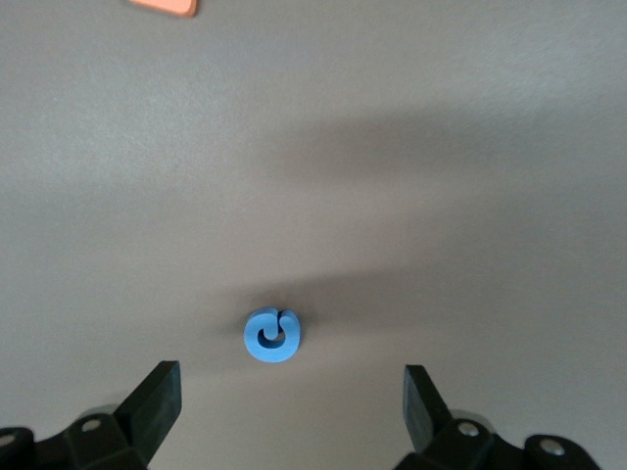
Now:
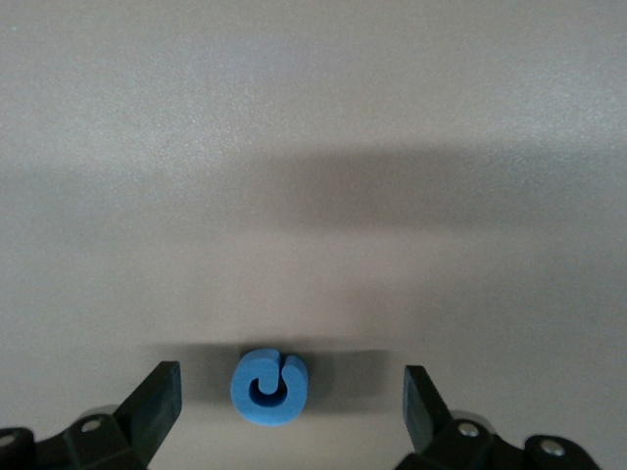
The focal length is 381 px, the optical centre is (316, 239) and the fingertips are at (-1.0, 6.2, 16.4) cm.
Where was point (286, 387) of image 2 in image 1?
[284, 333]
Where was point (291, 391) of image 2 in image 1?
[288, 335]
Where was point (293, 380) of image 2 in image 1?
[289, 327]
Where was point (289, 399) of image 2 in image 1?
[287, 341]
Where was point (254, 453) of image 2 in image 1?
[267, 385]
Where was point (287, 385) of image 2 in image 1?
[285, 331]
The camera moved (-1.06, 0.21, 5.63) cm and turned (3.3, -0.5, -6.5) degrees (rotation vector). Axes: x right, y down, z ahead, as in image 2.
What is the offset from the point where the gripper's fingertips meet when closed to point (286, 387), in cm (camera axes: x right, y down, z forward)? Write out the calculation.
Match in image 1: (284, 333)
Lens distortion: small
Corrected for the turn = (284, 333) rotated by (-3.3, 0.5, 6.5) degrees = (275, 352)
Disparity in y = 352 - 387 = -35 px
Pixels from centre = 352 - 239 = 113 px
Depth = (focal length * move down - pixels from centre * move ahead) / disparity = (381 * 0.21 - 113 * 5.63) / (-35) = (80.01 - 636.19) / (-35) = -556.18 / (-35) = 15.9 cm
Right of the camera = (x - centre x) * depth / focal length = (286 - 316) * 15.9 / 381 = -1.3 cm
Down from the camera = (y - centre y) * depth / focal length = (387 - 239) * 15.9 / 381 = 6.2 cm
From the fingertips = (right, down, depth) - fingertips = (-1.3, 6.2, 15.9) - (-1.0, 6.2, 16.4) = (-0.3, 0.0, -0.5) cm
Would the fingertips close on that exact spot? yes
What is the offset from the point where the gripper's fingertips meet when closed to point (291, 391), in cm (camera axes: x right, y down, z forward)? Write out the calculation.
Match in image 1: (288, 335)
Lens distortion: small
Corrected for the turn = (288, 335) rotated by (-3.3, 0.5, 6.5) degrees = (279, 355)
Disparity in y = 355 - 391 = -36 px
Pixels from centre = 355 - 239 = 116 px
Depth = (focal length * move down - pixels from centre * move ahead) / disparity = (381 * 0.21 - 116 * 5.63) / (-36) = (80.01 - 653.08) / (-36) = -573.07 / (-36) = 15.9 cm
Right of the camera = (x - centre x) * depth / focal length = (291 - 316) * 15.9 / 381 = -1.0 cm
Down from the camera = (y - centre y) * depth / focal length = (391 - 239) * 15.9 / 381 = 6.3 cm
From the fingertips = (right, down, depth) - fingertips = (-1.0, 6.3, 15.9) - (-1.0, 6.2, 16.4) = (0.0, 0.1, -0.5) cm
Would the fingertips close on that exact spot? yes
